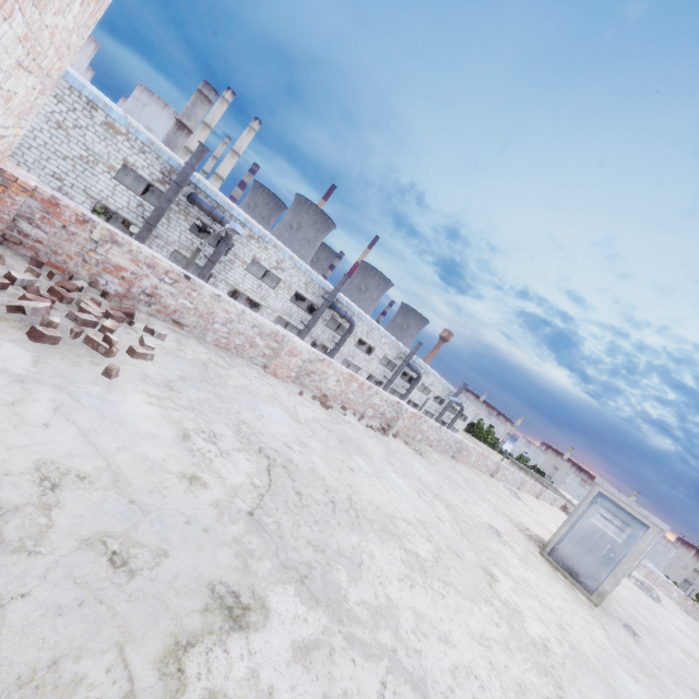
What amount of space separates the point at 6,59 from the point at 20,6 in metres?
0.43

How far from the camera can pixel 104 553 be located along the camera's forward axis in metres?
1.77

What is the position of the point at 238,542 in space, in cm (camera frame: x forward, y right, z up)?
(243, -77, -134)

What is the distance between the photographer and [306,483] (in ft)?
12.6

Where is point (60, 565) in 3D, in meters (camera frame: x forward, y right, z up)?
(1.60, -1.32, -0.99)

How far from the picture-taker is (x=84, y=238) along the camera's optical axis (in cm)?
436

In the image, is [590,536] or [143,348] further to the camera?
[590,536]

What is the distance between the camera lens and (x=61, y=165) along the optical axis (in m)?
18.0

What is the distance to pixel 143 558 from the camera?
188 centimetres

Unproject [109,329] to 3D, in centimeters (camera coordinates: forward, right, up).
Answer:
(375, -257, 22)

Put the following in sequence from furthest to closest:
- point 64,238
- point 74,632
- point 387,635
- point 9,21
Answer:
point 64,238 > point 387,635 > point 9,21 > point 74,632

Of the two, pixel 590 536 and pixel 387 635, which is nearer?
pixel 387 635

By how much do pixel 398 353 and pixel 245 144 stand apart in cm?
6415

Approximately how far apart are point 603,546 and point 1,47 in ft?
37.1

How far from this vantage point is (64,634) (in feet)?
4.59

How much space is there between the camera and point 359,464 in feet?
18.1

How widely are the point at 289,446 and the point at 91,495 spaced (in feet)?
8.30

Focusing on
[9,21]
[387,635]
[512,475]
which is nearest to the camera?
[9,21]

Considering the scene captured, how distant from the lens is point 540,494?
22.2 meters

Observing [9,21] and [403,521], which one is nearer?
[9,21]

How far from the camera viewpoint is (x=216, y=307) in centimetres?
566

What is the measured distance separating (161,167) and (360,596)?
78.9 ft

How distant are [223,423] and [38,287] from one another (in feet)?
7.53
